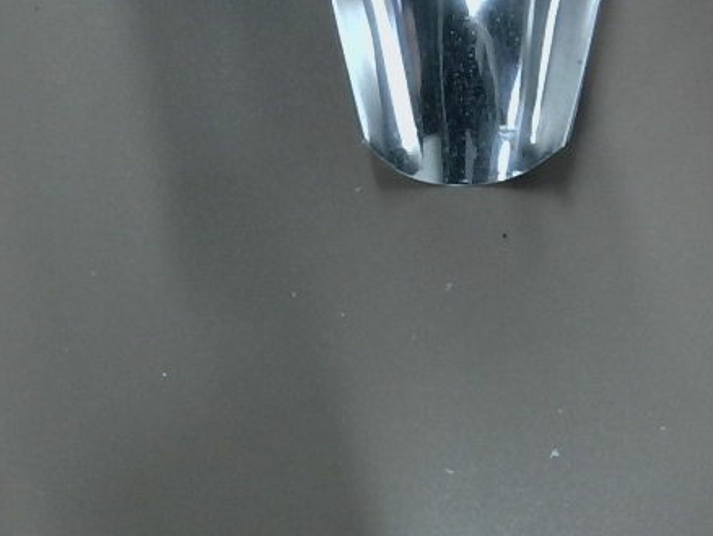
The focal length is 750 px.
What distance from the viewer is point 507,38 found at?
24.3cm

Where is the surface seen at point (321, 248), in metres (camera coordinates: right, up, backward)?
(-0.012, 0.007, -0.275)

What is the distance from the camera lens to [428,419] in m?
0.273

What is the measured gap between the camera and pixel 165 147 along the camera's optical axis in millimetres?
278

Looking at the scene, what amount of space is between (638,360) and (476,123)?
104 millimetres

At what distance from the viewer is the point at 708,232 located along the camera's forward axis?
0.262m

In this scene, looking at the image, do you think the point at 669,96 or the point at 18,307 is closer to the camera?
the point at 669,96

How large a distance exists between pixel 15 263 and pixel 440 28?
17.4 cm

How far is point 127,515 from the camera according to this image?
0.284m

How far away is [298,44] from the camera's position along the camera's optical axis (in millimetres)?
272

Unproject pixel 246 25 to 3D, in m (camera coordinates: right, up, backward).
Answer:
(-0.040, 0.088, -0.274)

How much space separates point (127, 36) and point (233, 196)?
69 mm

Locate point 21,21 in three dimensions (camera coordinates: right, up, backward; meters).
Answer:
(-0.121, 0.089, -0.280)

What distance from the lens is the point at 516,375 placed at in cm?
27.0

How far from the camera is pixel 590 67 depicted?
26.3 centimetres

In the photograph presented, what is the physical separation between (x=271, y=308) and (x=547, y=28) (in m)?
0.137

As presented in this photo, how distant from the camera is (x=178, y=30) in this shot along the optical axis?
0.276m

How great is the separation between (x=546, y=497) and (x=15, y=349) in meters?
0.199

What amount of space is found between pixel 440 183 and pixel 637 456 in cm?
12.2

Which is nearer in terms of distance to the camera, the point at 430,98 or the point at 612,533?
the point at 430,98

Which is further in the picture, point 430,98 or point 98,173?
point 98,173
